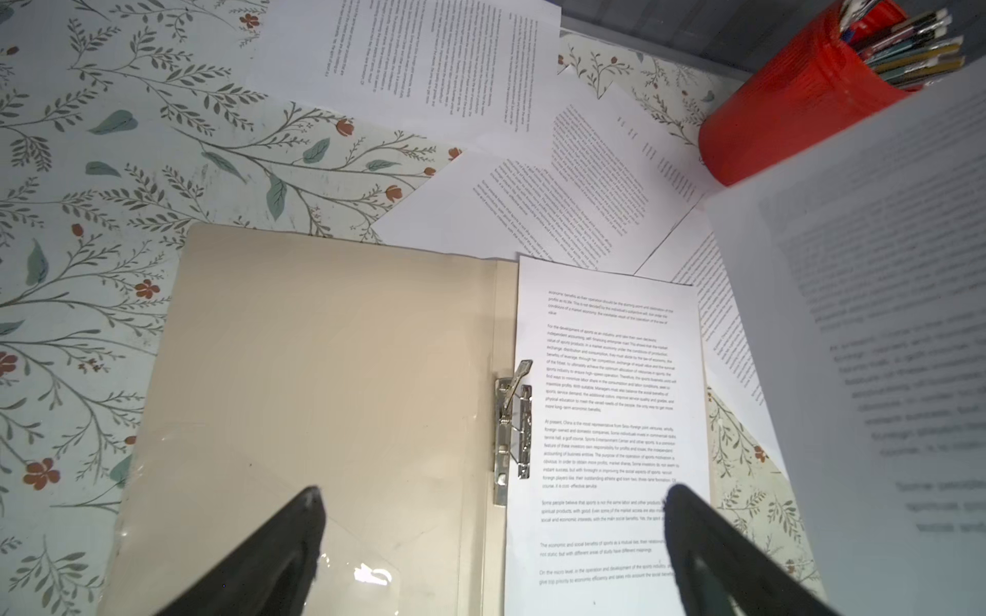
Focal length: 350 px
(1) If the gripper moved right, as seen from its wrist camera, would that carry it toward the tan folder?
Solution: No
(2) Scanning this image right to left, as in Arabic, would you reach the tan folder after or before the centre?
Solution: After
